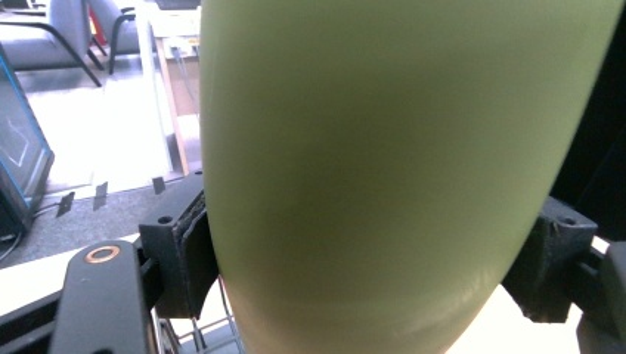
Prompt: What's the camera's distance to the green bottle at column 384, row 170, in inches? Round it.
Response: Approximately 2in.

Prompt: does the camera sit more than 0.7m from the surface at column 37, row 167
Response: Yep.

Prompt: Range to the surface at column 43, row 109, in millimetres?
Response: Approximately 2216mm.

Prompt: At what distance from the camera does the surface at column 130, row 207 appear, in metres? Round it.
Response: Approximately 1.42m.

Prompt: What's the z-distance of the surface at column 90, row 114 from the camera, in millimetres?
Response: Approximately 2192mm.

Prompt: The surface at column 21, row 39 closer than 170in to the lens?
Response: Yep.

